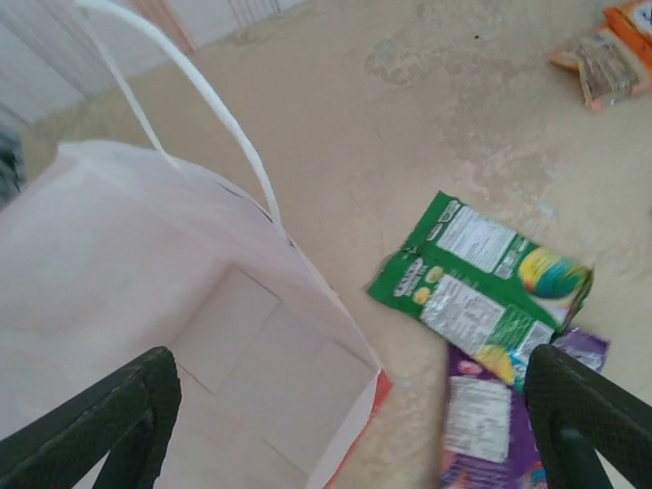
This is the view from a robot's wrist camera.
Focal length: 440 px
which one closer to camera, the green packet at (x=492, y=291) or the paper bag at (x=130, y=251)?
paper bag
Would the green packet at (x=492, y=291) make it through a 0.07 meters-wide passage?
nope
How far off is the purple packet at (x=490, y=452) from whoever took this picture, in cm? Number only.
34.6
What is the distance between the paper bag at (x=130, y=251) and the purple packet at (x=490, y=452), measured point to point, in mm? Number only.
313
